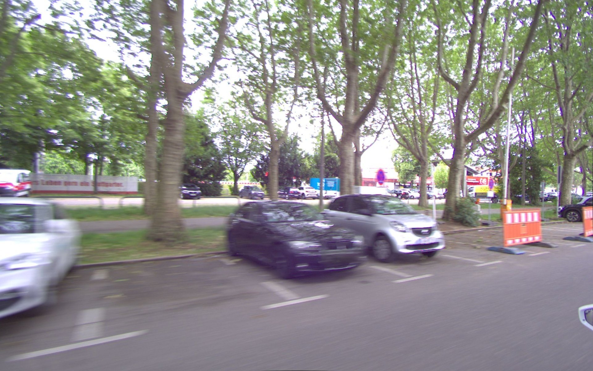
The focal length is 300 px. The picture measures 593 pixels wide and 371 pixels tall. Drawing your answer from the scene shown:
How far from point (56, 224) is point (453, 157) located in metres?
16.4

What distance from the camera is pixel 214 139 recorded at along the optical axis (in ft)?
131

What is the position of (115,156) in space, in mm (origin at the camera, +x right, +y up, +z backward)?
(-20239, 3279, -33651)

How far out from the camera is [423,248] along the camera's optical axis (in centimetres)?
686

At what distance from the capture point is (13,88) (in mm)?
17180

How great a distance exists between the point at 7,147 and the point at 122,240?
27823mm

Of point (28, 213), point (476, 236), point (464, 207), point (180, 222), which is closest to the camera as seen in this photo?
point (28, 213)

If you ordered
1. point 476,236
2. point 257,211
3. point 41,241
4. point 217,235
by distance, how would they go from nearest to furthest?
point 41,241 < point 257,211 < point 217,235 < point 476,236

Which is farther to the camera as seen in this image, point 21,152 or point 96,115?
point 96,115

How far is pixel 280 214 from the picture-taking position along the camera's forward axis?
854 centimetres

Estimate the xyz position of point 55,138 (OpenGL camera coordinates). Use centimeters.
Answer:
(-2729, 525, -3410)

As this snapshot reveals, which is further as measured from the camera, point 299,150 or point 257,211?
point 299,150

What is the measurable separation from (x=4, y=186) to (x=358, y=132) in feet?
88.1

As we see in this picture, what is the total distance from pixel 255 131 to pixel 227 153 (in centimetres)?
435

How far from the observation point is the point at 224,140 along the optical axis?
38011 mm

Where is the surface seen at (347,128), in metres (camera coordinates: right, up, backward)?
(2.00, 2.33, -12.39)

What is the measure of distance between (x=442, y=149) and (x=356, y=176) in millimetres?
19172

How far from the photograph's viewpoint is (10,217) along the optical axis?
5.73 metres

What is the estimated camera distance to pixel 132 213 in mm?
14592

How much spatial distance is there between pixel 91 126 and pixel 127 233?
1001 inches

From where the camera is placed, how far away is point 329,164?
4465 centimetres

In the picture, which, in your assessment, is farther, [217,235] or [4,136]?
[4,136]

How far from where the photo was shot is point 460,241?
9.70 metres
